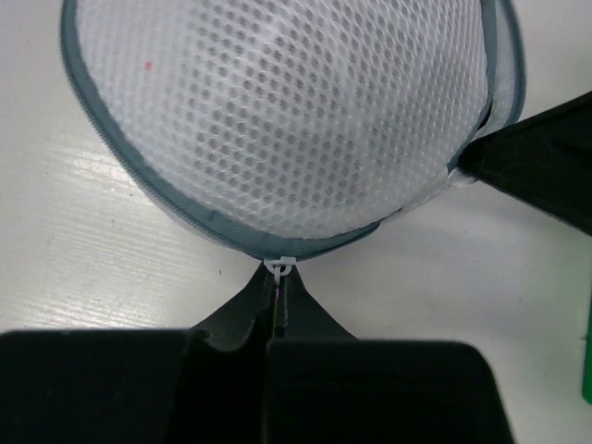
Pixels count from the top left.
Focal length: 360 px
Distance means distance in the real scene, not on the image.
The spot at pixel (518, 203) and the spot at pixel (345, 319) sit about 18.3 cm from each other.
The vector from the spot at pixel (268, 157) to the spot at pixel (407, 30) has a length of 5.8 cm.
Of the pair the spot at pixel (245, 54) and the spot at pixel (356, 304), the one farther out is the spot at pixel (356, 304).
